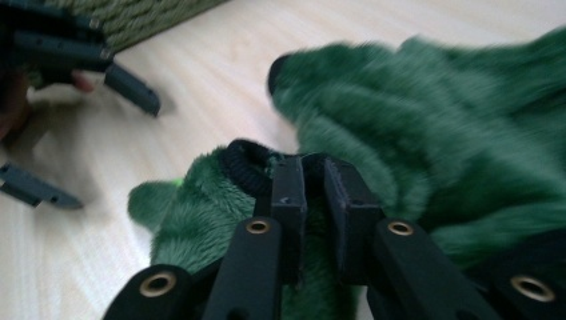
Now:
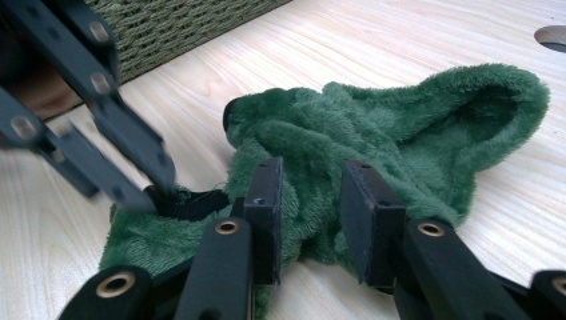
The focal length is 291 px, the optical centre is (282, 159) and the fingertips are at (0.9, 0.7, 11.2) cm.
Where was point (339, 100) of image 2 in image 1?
[428, 62]
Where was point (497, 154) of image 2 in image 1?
out of view
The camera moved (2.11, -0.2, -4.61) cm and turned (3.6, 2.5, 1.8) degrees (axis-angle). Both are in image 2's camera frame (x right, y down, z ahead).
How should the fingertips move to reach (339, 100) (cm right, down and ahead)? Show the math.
Same point in image 1: (428, 62)
Lens distortion: small
Without the rotation = (428, 62) rotated by (-3.6, -2.5, -1.8) degrees = (407, 80)
Parallax in x = 407 - 339 = 68 px
Pixels from centre = 407 - 282 = 125 px
Depth = (focal length * move right - pixels from centre * move ahead) / parallax = (291 * 2.11 - 125 * (-4.61)) / 68 = (614.01 - (-576.25)) / 68 = 1190.26 / 68 = 17.5 cm
Right of the camera = (x - centre x) * depth / focal length = (339 - 282) * 17.5 / 291 = 3.4 cm
Down from the camera = (y - centre y) * depth / focal length = (100 - 159) * 17.5 / 291 = -3.5 cm
Offset = (right, down, depth) - fingertips = (3.4, -3.5, 17.5) - (0.9, 0.7, 11.2) = (2.5, -4.2, 6.3) cm
Between the fingers? no
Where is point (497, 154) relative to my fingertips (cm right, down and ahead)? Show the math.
Same point in image 1: out of view, so can't triangulate
Depth by eye: about 16.8 cm
Right of the camera = (x - centre x) * depth / focal length = (497 - 282) * 16.8 / 291 = 12.4 cm
Down from the camera = (y - centre y) * depth / focal length = (154 - 159) * 16.8 / 291 = -0.3 cm
Offset = (right, down, depth) - fingertips = (12.4, -0.3, 16.8) - (0.9, 0.7, 11.2) = (11.5, -1.0, 5.6) cm
Between the fingers? no
